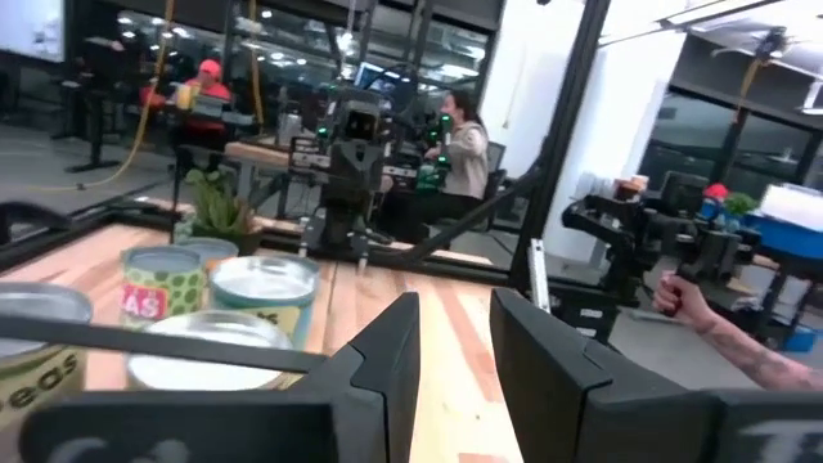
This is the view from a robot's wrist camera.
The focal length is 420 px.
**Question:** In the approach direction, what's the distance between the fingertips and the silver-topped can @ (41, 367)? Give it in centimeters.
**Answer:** 4.0 centimeters.

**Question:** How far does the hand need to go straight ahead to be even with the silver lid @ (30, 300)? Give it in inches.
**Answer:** 2.9 inches.

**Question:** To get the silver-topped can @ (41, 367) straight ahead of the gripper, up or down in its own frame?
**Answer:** Down.

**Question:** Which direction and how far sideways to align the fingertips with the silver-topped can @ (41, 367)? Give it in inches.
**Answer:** Left: 6.3 inches.

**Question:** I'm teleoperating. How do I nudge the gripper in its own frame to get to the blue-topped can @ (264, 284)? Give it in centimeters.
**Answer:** Left: 10.7 centimeters, down: 6.5 centimeters and forward: 14.2 centimeters.

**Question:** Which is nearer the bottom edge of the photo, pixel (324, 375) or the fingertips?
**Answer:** Pixel (324, 375).

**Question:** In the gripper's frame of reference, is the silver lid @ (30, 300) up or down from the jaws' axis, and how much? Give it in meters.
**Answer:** Down: 0.038 meters.

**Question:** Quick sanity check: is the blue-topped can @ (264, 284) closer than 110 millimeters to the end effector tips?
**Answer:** No.

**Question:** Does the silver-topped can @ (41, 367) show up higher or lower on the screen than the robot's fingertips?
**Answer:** Lower.

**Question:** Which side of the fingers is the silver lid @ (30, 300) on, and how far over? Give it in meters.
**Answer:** Left: 0.190 meters.

